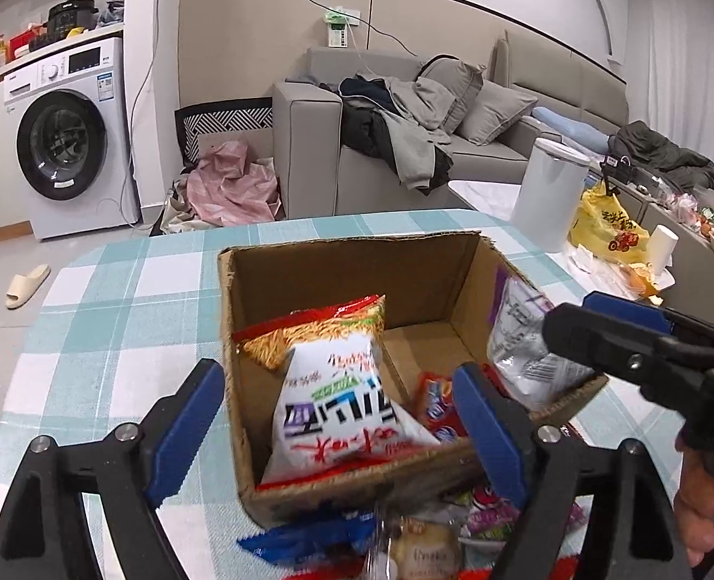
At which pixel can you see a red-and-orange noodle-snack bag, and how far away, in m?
[315,329], 0.169 m

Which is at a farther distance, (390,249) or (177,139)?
(177,139)

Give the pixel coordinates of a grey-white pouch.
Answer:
(522,351)

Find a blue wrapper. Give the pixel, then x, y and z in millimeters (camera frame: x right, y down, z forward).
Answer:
(315,536), at (-19, 126, 136)

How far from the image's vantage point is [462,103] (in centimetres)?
156.9

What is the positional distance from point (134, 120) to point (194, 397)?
4.939 feet

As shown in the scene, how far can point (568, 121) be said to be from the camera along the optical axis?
79.29 inches

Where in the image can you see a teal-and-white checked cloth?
(130, 313)

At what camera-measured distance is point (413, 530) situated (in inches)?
5.96

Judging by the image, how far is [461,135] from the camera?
175.7 centimetres

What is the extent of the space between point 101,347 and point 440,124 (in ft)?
5.613

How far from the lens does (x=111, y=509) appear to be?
43 millimetres

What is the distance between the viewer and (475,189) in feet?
3.237

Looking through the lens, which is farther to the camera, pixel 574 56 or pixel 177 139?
pixel 574 56

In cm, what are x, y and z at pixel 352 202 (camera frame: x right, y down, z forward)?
(-1.7, -36.1, 136.2)

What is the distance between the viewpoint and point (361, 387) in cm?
15.1

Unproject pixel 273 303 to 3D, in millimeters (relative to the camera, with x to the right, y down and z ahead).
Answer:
(-67, 11, 264)

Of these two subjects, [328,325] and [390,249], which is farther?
[390,249]

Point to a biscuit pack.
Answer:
(424,569)

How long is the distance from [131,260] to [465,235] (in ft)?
1.417

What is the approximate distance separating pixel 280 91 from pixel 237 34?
687 mm

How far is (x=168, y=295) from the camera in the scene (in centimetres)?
35.8
